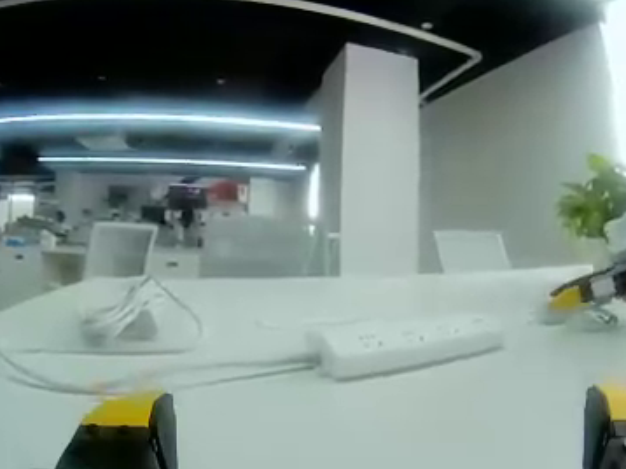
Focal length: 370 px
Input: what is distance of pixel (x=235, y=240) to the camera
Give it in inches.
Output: It's roughly 49.8 in from the lens.
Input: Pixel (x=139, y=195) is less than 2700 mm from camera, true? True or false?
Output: False
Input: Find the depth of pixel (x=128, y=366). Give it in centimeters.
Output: About 27.8 cm from the camera.
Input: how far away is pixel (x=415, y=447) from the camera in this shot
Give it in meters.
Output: Maybe 0.181 m.
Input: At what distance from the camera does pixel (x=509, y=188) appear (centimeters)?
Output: Approximately 248.5 cm.
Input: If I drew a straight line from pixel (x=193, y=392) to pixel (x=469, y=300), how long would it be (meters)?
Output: Best guess: 0.521 m.
